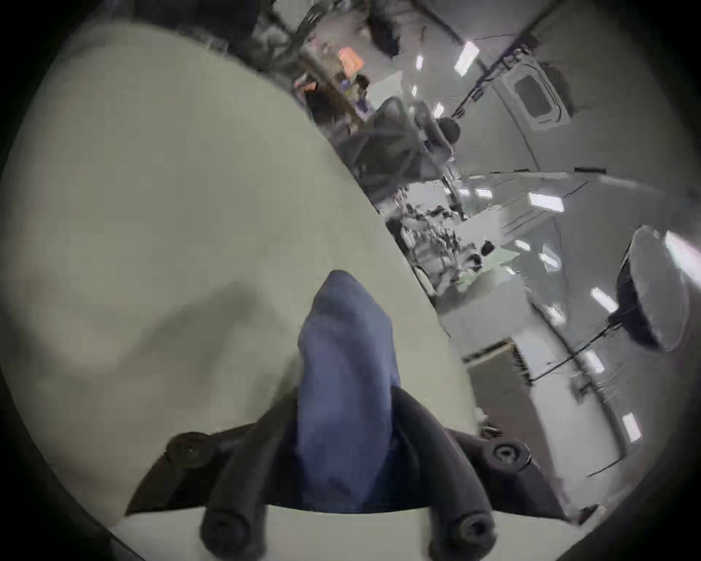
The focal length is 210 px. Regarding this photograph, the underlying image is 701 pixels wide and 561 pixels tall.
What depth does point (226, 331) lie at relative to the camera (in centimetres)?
12.2

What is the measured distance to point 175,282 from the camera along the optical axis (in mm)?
102

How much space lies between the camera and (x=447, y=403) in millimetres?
485

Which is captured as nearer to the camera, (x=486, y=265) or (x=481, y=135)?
(x=486, y=265)

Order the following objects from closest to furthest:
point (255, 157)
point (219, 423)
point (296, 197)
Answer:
1. point (219, 423)
2. point (255, 157)
3. point (296, 197)

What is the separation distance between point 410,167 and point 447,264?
94.95 inches

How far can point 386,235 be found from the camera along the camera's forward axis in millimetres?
838

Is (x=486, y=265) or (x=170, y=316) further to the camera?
(x=486, y=265)

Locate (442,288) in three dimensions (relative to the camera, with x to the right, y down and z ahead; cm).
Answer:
(143.7, 12.0, 306.1)

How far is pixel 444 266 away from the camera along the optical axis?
3.10m

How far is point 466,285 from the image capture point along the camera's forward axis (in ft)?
11.20

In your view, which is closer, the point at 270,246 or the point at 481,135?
the point at 270,246

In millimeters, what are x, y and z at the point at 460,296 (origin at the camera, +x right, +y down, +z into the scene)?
(1912, 267, 3295)

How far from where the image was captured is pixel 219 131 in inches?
7.75

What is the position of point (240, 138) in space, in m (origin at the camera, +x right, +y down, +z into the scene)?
(-0.166, -0.214, 0.236)

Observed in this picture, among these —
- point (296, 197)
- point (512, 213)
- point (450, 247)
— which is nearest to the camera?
point (296, 197)

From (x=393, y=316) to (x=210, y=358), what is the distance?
1.206 ft

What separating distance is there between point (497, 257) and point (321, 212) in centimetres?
414.9

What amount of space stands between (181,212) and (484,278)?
4.05 m

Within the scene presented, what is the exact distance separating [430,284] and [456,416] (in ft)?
8.91

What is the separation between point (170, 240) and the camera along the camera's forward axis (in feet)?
0.35

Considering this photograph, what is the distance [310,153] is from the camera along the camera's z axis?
0.51 meters

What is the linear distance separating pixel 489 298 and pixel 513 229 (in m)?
3.57
